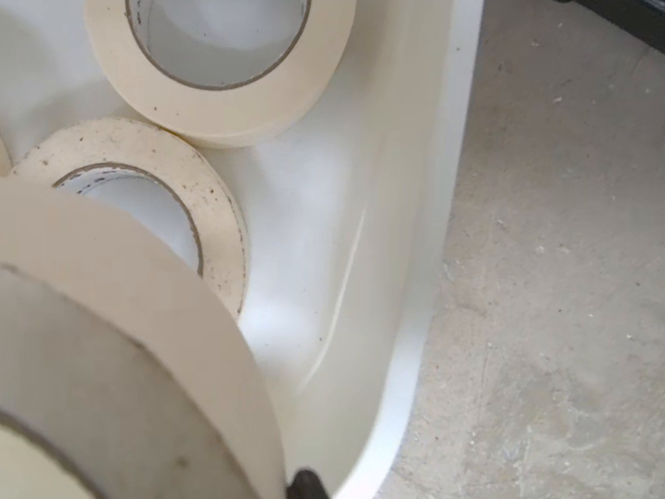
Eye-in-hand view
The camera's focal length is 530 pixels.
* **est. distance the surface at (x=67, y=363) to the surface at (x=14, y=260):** 14 millimeters
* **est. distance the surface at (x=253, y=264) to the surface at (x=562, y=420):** 156 millimeters
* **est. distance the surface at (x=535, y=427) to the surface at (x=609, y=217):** 97 millimeters
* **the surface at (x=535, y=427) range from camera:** 280 millimeters
